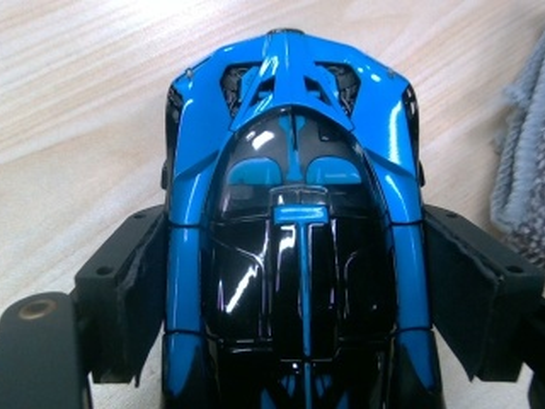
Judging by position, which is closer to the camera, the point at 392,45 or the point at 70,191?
the point at 70,191

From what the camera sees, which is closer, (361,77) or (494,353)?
(494,353)

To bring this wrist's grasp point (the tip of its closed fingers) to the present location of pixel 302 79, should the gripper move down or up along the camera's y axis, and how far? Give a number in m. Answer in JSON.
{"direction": "up", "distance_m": 0.036}

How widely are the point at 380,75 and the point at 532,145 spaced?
6.0 centimetres

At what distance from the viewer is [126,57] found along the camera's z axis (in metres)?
0.143

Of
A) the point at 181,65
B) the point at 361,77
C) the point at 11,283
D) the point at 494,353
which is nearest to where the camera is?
the point at 494,353

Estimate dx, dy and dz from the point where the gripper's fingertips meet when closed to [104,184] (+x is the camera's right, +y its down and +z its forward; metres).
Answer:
(-0.062, -0.014, 0.010)

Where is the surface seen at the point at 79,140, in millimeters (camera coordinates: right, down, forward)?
(-70, -23, 129)

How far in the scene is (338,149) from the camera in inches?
3.23

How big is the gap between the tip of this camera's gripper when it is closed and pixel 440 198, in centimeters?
5.7

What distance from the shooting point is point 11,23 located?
14.5 centimetres

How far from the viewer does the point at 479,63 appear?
151mm

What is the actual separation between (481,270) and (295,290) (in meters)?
0.033

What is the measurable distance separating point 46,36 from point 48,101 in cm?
3.1

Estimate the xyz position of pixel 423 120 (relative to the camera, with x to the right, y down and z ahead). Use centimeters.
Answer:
(5.6, -3.2, 14.1)

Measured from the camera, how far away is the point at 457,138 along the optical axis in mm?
139

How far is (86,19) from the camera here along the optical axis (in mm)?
148

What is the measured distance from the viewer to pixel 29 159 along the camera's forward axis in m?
0.126

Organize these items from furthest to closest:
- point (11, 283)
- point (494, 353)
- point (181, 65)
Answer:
point (181, 65) > point (11, 283) > point (494, 353)

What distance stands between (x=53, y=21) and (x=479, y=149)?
0.572 feet

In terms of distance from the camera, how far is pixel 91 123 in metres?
0.132

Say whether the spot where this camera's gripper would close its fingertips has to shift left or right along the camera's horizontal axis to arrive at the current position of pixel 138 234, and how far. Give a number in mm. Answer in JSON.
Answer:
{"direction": "left", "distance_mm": 32}

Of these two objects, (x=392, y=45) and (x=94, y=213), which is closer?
(x=94, y=213)

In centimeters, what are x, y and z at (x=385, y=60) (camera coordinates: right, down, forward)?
(4.5, -5.7, 14.9)

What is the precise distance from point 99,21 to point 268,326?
0.470 feet

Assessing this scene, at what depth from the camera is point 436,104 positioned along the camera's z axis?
0.470 feet

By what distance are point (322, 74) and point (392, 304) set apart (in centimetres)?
5.4
